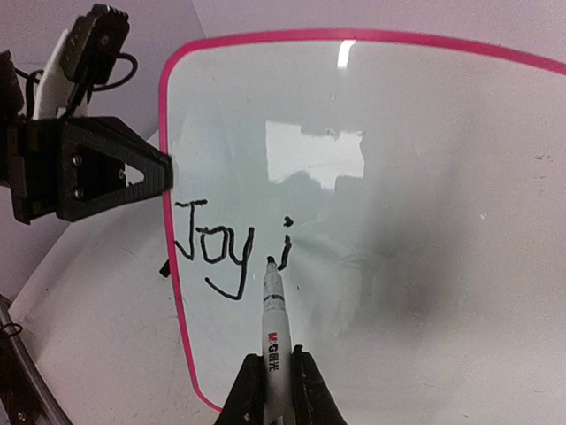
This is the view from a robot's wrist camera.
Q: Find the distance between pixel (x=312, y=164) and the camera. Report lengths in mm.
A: It's about 142 millimetres away.
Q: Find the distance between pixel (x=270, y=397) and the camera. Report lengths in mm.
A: It's about 68 millimetres away.
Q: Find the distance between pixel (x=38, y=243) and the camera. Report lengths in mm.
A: It's about 481 millimetres away.
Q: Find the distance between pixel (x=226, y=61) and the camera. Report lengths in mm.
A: It's about 138 millimetres away.
